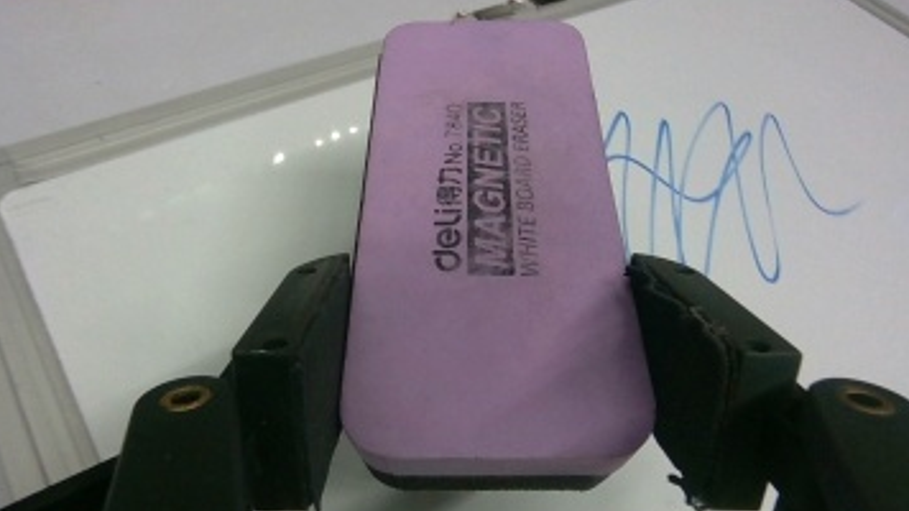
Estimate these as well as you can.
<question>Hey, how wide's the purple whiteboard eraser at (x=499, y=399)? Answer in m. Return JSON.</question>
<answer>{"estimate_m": 0.044}</answer>
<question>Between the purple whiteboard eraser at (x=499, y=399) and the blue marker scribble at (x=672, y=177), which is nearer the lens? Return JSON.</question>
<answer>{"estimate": "purple whiteboard eraser"}</answer>
